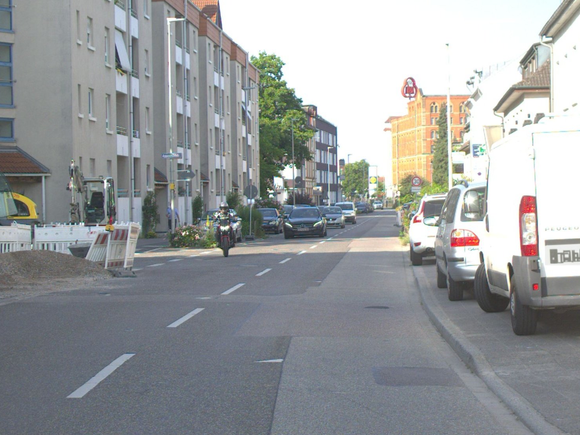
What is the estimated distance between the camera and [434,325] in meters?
17.0

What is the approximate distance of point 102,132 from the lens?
53.0m

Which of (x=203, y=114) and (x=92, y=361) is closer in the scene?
(x=92, y=361)

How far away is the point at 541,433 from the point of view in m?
9.11

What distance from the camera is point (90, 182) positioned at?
148 feet

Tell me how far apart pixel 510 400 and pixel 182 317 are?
7.75 metres

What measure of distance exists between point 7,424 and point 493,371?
16.0 ft

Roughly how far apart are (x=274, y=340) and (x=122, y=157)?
1677 inches

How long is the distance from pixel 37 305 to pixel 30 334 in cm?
460

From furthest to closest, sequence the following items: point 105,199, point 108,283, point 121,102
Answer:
point 121,102 > point 105,199 > point 108,283

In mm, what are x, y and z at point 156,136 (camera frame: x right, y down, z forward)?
(-6355, -3808, 64018)

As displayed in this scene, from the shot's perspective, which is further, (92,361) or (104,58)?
(104,58)

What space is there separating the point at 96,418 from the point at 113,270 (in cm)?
1904

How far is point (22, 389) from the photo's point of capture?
10.9 m

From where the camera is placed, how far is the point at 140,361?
500 inches

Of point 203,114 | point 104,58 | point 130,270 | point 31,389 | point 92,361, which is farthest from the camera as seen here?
point 203,114

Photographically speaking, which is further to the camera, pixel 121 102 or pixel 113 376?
pixel 121 102

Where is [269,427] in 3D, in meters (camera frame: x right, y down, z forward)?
(-0.14, 1.42, 9.17)

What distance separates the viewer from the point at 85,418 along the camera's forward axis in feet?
30.5

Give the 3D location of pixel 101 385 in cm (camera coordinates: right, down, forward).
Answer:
(-156, 138, 1114)

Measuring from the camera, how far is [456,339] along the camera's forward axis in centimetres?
1528

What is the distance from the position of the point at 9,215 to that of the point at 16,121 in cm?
1602

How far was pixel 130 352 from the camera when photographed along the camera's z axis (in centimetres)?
1351
